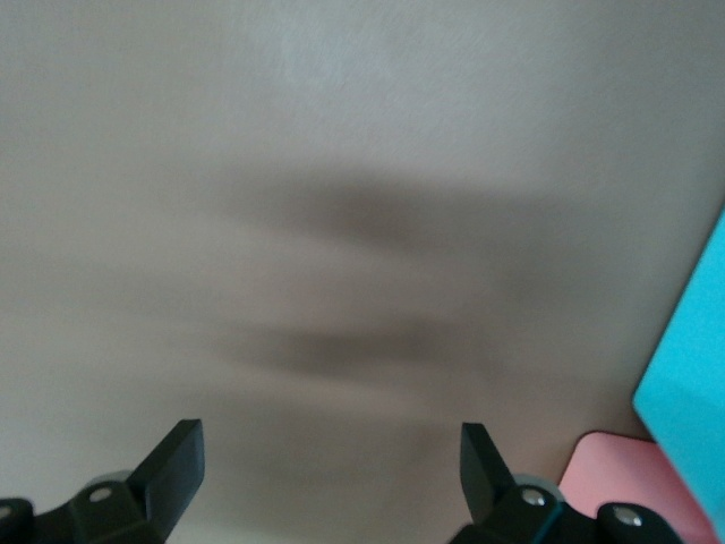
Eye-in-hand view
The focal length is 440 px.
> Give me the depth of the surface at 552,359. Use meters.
0.265 m
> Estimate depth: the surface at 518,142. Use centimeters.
22.6 cm
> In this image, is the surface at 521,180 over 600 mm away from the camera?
No
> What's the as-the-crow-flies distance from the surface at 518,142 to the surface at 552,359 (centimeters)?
13.1 cm
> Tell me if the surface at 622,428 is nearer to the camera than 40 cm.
Yes
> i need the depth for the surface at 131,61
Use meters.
0.223 m
